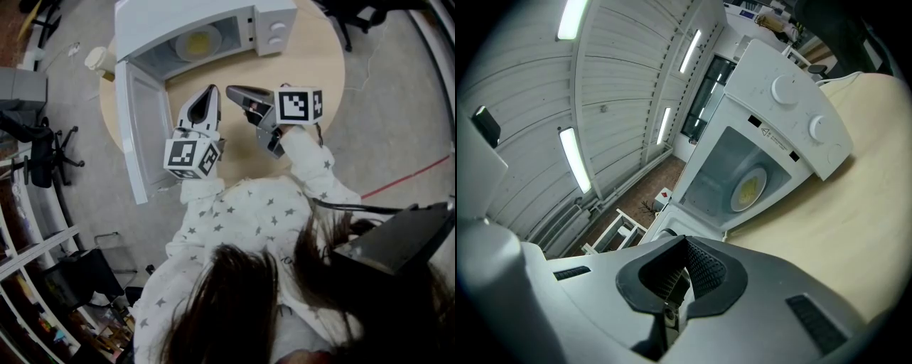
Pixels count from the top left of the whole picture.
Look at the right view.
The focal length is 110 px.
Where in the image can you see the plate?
[750, 189]

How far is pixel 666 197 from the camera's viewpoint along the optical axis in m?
3.173
